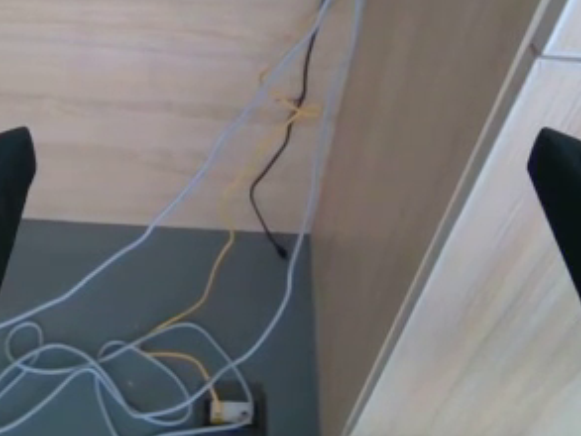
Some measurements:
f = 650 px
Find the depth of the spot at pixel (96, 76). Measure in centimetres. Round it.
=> 101 cm
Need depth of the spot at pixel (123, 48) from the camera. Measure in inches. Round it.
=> 38 in
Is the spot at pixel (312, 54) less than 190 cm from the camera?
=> yes
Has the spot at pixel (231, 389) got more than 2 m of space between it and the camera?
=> no
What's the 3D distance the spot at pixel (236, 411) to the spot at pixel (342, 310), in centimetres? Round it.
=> 27 cm
